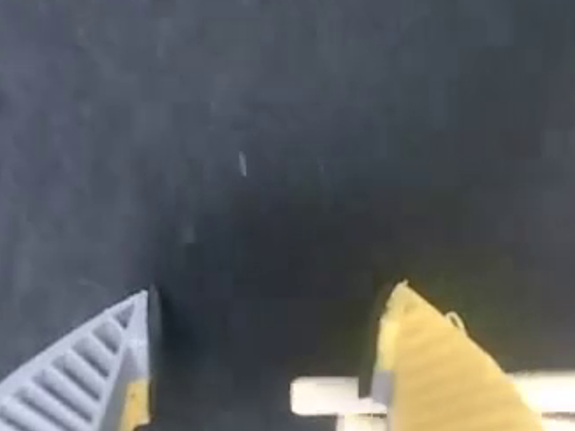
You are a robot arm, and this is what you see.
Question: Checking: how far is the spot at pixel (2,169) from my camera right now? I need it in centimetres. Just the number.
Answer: 11.3

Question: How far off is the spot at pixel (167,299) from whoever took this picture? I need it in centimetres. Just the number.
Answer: 12.2

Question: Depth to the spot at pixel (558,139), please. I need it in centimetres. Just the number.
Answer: 11.8

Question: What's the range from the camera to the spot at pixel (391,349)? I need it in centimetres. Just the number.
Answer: 11.7

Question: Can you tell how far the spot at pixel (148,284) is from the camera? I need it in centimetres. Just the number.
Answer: 12.1

